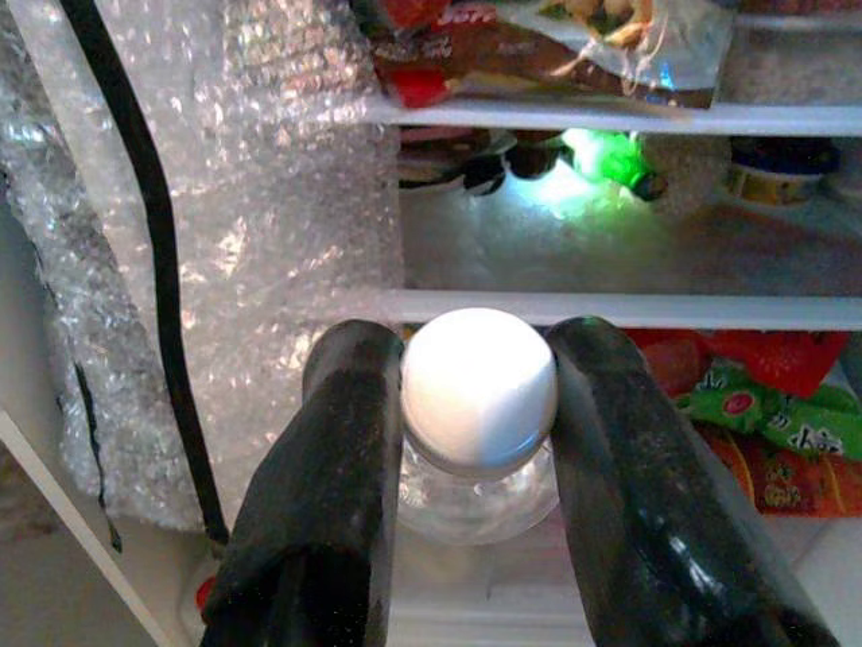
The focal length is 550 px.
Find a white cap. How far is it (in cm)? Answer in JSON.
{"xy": [477, 370], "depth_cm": 8.5}
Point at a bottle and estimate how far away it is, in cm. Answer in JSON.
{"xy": [445, 491], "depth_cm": 9.7}
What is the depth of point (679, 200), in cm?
59.1
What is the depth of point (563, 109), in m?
0.304
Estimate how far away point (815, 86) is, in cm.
30.3
